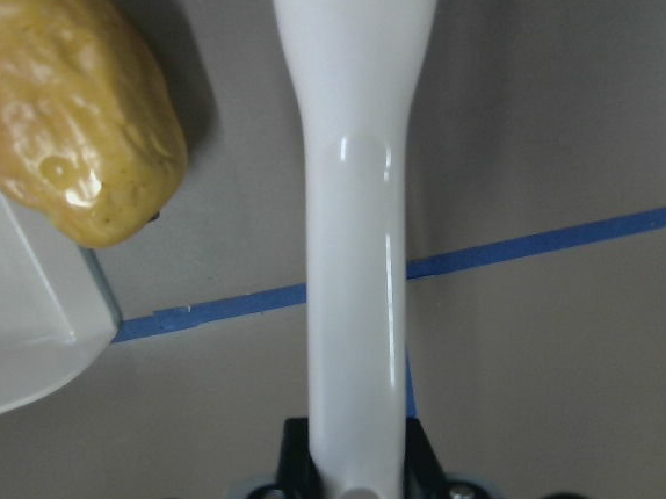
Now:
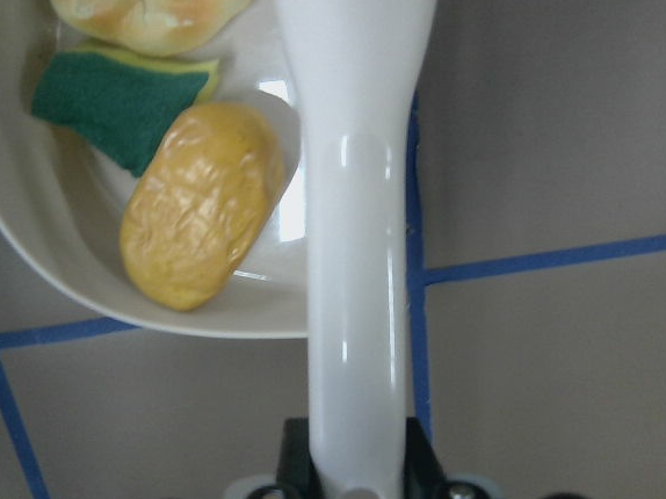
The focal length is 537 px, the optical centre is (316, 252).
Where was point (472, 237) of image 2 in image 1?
[454, 219]
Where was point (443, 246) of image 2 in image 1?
[417, 233]
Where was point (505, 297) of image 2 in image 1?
[500, 291]
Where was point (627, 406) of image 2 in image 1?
[657, 408]
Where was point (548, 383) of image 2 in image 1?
[559, 388]
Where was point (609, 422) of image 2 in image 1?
[636, 428]
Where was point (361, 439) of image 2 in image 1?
moved
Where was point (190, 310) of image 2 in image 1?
moved
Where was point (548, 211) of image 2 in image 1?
[551, 180]
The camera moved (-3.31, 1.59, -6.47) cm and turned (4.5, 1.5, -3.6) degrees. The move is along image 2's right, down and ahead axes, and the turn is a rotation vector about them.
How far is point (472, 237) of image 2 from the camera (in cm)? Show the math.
In image 1: (454, 219)
Lens distortion: small
Without the rotation = (454, 219) rotated by (-4.5, -1.5, 3.6) degrees = (439, 269)
Disparity in x = 439 - 472 = -33 px
Pixels from centre = 439 - 316 = 123 px
Depth = (focal length · move right - pixels from centre · move ahead) / disparity = (537 · (-3.31) - 123 · (-6.47)) / (-33) = (-1777.47 - (-795.81)) / (-33) = -981.66 / (-33) = 29.7 cm
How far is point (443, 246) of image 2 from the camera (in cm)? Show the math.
In image 1: (417, 233)
Lens distortion: small
Without the rotation = (417, 233) rotated by (-4.5, -1.5, 3.6) degrees = (402, 281)
Disparity in x = 402 - 443 = -41 px
Pixels from centre = 402 - 316 = 86 px
Depth = (focal length · move right - pixels from centre · move ahead) / disparity = (537 · (-3.31) - 86 · (-6.47)) / (-41) = (-1777.47 - (-556.42)) / (-41) = -1221.05 / (-41) = 29.8 cm
